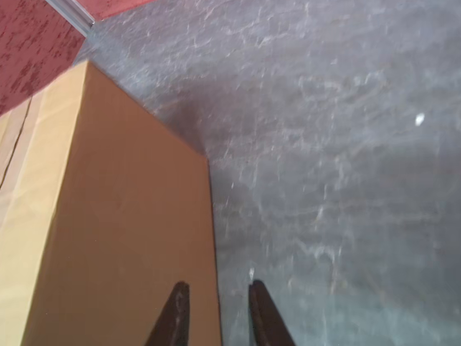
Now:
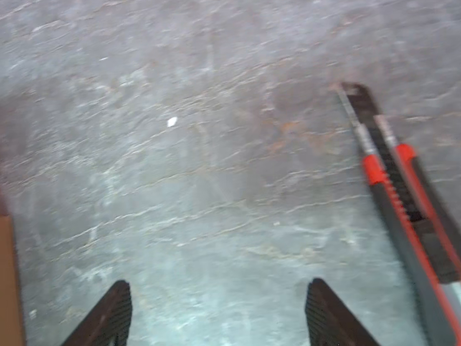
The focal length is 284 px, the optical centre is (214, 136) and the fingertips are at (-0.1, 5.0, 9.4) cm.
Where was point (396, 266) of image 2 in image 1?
out of view
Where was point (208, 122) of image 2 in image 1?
out of view
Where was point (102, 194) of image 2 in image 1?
[332, 178]
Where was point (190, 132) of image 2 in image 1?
[445, 131]
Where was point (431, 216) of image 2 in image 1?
out of view
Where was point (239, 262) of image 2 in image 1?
out of view
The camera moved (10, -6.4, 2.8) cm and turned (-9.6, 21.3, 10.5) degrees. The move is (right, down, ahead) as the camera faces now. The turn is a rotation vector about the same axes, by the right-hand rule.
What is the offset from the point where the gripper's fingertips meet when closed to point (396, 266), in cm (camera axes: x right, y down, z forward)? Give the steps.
Match in image 1: out of view, so can't triangulate
Estimated depth ≈ 17.6 cm
Right of the camera ≈ 11.3 cm
Down from the camera ≈ 7.6 cm
Offset = (right, down, depth) - fingertips = (11.3, 7.6, 17.6) - (-0.1, 5.0, 9.4) = (11.4, 2.6, 8.2) cm
Between the fingers? no
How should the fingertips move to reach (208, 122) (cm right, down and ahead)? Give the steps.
Match in image 1: out of view, so can't triangulate
Estimated depth ≈ 22.9 cm
Right of the camera = (x - centre x) × depth / focal length = (208 - 214) × 22.9 / 284 = -0.5 cm
Down from the camera = (y - centre y) × depth / focal length = (122 - 136) × 22.9 / 284 = -1.1 cm
Offset = (right, down, depth) - fingertips = (-0.5, -1.1, 22.9) - (-0.1, 5.0, 9.4) = (-0.4, -6.1, 13.5) cm
Between the fingers? no
